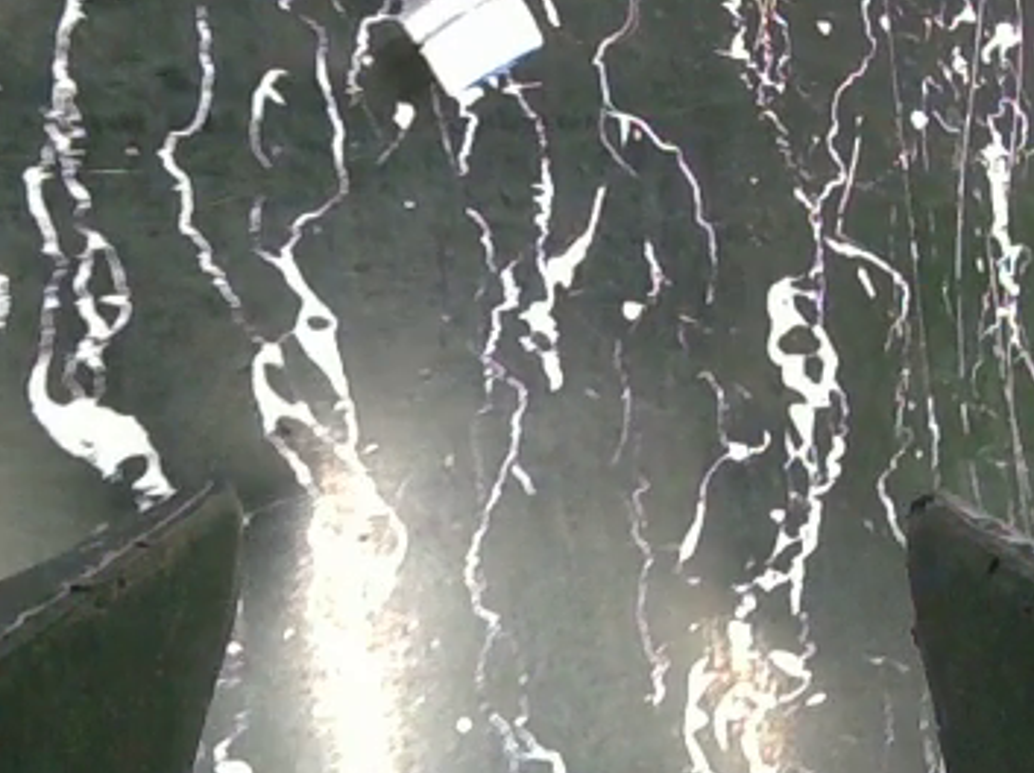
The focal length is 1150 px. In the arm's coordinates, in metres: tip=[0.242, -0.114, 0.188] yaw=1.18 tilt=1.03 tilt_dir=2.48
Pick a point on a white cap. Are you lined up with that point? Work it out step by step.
White cap: pixel (470, 24)
Where the gripper would land if it went straight down: (307, 496)
Gap right in the image: about 0.029 m
Gap up in the image: about 0.122 m
Image right, in the arm's axes = (cos(yaw), sin(yaw)) = (cos(1.18), sin(1.18)) = (0.381, 0.925)
Image up, in the arm's axes = (-sin(yaw), cos(yaw)) = (-0.925, 0.381)
Move = gap right * image right + gap up * image up = 0.029 * (0.381, 0.925) + 0.122 * (-0.925, 0.381) = (-0.102, 0.073) m
Target = tip + move = (0.242, -0.114) + (-0.102, 0.073) = (0.140, -0.041) m
Length of the move = sqrt((-0.102)^2 + 0.073^2) = 0.125 m
Lined up (within 0.02 m)? 0.125 >= 0.02, so no
